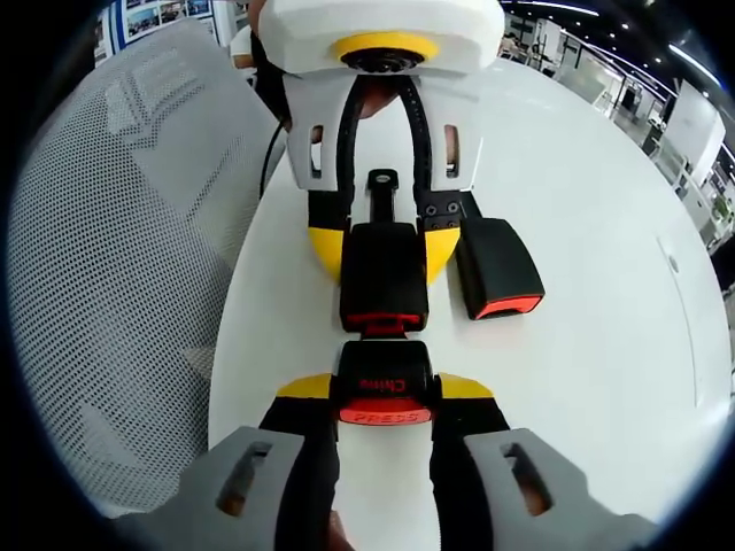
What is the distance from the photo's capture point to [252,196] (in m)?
0.22

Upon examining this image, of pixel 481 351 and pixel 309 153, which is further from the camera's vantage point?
pixel 481 351

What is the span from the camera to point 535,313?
0.15 metres

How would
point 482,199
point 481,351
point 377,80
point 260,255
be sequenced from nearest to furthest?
1. point 377,80
2. point 481,351
3. point 260,255
4. point 482,199

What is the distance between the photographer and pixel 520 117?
31.5 cm

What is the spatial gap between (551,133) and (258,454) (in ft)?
1.73

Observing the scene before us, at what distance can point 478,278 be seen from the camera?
13.9cm

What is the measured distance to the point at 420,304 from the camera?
0.421 ft

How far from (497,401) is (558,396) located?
5.3 cm

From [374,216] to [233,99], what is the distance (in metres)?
0.22

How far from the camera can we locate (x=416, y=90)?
3.24 inches

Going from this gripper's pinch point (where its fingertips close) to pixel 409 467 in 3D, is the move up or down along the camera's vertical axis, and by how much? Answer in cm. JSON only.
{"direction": "down", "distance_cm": 4.7}

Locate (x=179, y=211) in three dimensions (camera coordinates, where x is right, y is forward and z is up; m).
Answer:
(-0.163, 0.148, 0.053)

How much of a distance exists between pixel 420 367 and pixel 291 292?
0.332ft

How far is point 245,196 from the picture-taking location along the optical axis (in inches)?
8.42

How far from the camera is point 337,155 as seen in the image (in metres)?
0.10

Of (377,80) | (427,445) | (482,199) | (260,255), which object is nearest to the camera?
(377,80)

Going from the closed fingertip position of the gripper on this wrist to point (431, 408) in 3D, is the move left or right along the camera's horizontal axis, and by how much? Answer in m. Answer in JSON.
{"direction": "right", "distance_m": 0.022}

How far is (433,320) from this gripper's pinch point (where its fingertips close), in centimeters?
5.3

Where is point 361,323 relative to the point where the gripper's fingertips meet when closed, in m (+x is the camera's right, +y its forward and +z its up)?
(-0.012, 0.006, 0.035)

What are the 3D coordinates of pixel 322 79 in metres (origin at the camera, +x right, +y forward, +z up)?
(-0.023, 0.077, 0.083)

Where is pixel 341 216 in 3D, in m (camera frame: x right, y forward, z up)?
(-0.018, 0.127, 0.031)

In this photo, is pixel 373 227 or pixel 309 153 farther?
pixel 373 227

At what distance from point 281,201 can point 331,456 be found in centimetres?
21.0

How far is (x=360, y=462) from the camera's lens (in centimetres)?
10.7

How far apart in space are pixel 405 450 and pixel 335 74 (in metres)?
0.19

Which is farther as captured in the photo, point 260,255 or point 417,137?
point 260,255
